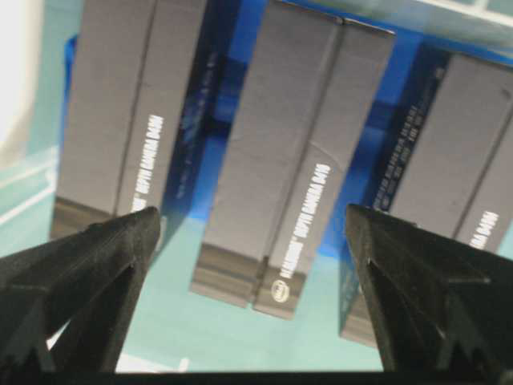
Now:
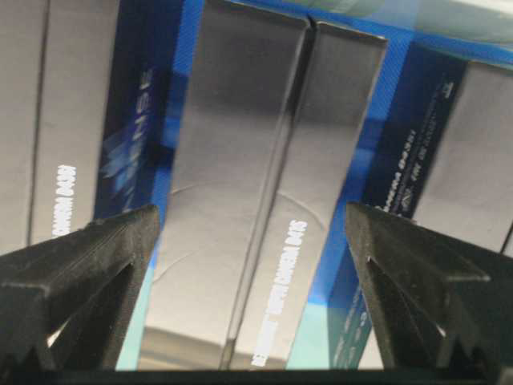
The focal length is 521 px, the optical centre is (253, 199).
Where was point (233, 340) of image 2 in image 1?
[267, 257]
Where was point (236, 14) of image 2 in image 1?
[289, 11]
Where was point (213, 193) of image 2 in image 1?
[262, 141]
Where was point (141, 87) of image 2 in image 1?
[207, 65]
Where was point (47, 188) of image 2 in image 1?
[140, 131]
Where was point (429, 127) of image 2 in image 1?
[423, 101]
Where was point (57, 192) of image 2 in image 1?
[147, 135]
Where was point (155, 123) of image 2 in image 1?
[212, 97]
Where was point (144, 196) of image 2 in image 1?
[199, 155]
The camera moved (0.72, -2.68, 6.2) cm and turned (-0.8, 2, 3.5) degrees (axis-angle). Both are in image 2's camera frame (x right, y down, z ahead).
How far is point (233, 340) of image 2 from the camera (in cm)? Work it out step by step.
Match in image 1: (267, 257)
Lens distortion: small
With the camera's turn undone = (267, 257) rotated by (0.8, -2, -3.5) degrees = (252, 249)
Disparity in y = 249 − 340 = -91 px
Pixels from centre = 249 − 199 = 50 px
Depth = (focal length × move down − pixels from centre × move ahead) ÷ disparity = (521 × (-2.68) − 50 × 6.2) ÷ (-91) = (-1396.28 − 310) ÷ (-91) = -1706.28 ÷ (-91) = 18.8 cm
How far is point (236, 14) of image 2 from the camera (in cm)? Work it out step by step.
Match in image 1: (289, 11)
Lens distortion: small
With the camera's turn undone = (289, 11) rotated by (0.8, -2, -3.5) degrees = (259, 2)
Disparity in x = 259 − 236 = 23 px
Pixels from centre = 259 − 253 = 6 px
Depth = (focal length × move right − pixels from centre × move ahead) ÷ disparity = (521 × 0.72 − 6 × 6.2) ÷ 23 = (375.12 − 37.2) ÷ 23 = 337.92 ÷ 23 = 14.7 cm
